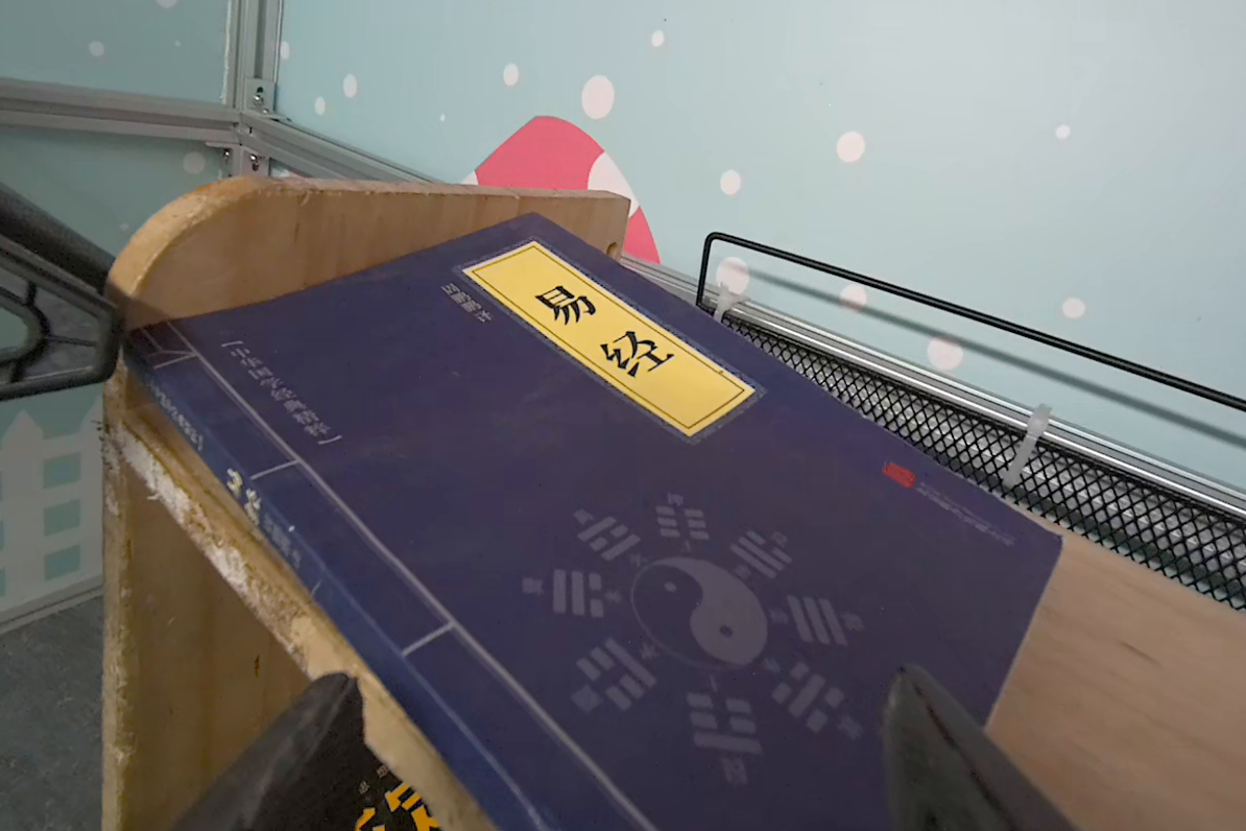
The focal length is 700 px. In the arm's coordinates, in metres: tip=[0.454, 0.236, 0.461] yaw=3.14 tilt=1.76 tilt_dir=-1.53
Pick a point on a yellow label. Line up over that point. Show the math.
Yellow label: at (633, 355)
Going straight down, the gripper lands at: (592, 797)
Offset right in the image ~ 0.004 m
Offset up in the image ~ 0.115 m
Image right, in the arm's axes = (cos(yaw), sin(yaw)) = (cos(3.14), sin(3.14)) = (-1.000, 0.002)
Image up, in the arm's axes = (-sin(yaw), cos(yaw)) = (-0.002, -1.000)
Move = offset right * image right + offset up * image up = 0.004 * (-1.000, 0.002) + 0.115 * (-0.002, -1.000) = (-0.004, -0.115) m
New position = tip + move = (0.454, 0.236) + (-0.004, -0.115) = (0.450, 0.121) m
Length of the move = sqrt((-0.004)**2 + (-0.115)**2) = 0.115 m
Lined up to begin with (within 0.02 m)? 0.115 >= 0.02, so no
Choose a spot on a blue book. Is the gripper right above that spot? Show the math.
Blue book: at (633, 564)
Going straight down, the gripper lands at: (592, 797)
Offset right in the image ~ 0.005 m
Offset up in the image ~ 0.042 m
Image right, in the arm's axes = (cos(yaw), sin(yaw)) = (cos(3.14), sin(3.14)) = (-1.000, 0.002)
Image up, in the arm's axes = (-sin(yaw), cos(yaw)) = (-0.002, -1.000)
Move = offset right * image right + offset up * image up = 0.005 * (-1.000, 0.002) + 0.042 * (-0.002, -1.000) = (-0.005, -0.042) m
New position = tip + move = (0.454, 0.236) + (-0.005, -0.042) = (0.449, 0.194) m
Length of the move = sqrt((-0.005)**2 + (-0.042)**2) = 0.042 m
Lined up (within 0.02 m)? 0.042 >= 0.02, so no
